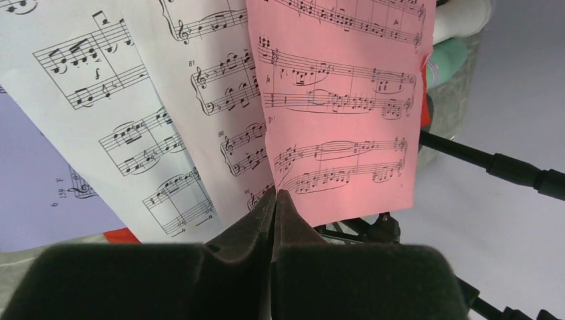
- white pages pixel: 133,100
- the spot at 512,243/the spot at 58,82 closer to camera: The spot at 58,82.
